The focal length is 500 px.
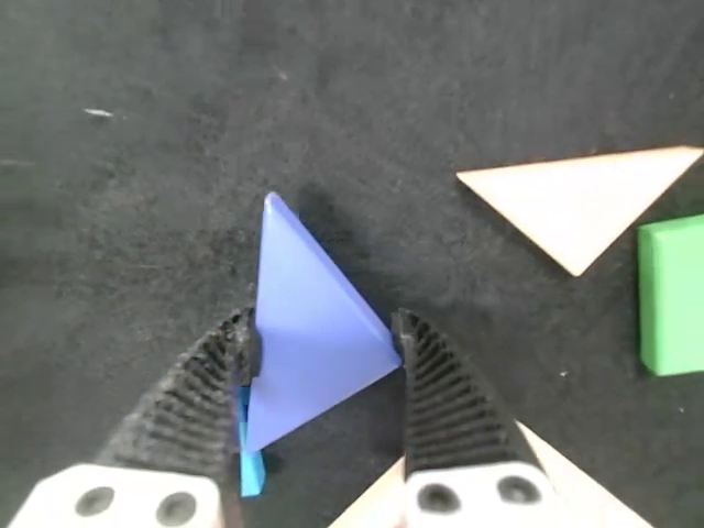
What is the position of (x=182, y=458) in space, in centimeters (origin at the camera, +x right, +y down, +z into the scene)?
(-2.7, 3.3, 8.2)

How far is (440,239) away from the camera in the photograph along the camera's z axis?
12.4 centimetres

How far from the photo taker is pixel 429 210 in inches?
4.82

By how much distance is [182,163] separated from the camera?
4.76 inches

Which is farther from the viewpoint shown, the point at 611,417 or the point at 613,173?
the point at 611,417

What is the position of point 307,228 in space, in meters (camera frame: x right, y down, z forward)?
(-0.010, -0.007, 0.124)

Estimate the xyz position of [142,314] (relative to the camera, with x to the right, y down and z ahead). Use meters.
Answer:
(-0.054, 0.015, 0.132)

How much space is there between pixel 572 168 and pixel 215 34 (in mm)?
86

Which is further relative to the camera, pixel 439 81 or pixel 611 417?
pixel 611 417

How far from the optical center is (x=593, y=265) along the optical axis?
125mm

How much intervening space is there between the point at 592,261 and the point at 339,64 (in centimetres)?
7.4

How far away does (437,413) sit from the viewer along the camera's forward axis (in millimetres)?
92

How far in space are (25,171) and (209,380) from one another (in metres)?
0.072

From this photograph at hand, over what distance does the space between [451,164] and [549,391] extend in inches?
2.66

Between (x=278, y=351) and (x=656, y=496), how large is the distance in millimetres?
119

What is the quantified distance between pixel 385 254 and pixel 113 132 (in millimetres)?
72

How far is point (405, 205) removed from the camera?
4.80 inches

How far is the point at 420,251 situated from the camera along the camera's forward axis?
12.5cm

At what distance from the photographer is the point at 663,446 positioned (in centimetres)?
13.9

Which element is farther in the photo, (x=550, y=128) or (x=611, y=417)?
(x=611, y=417)

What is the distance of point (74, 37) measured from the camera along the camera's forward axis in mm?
113
